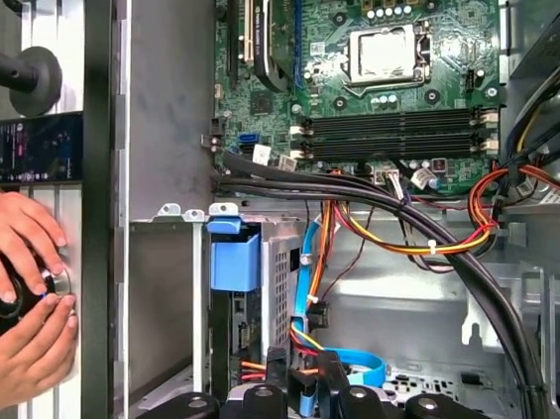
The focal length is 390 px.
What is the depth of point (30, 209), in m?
0.439
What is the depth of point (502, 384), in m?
0.304
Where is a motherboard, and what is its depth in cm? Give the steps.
Location: (352, 69)
Endpoints: (216, 80), (498, 80)
Size in the image = 498 − 216 = 282 px
Physical size ≈ 24.3 cm
Distance from the camera = focal length × physical size ÷ size in the image = 390 × 24.3 ÷ 282 = 33.6 cm
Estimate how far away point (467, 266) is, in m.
0.230
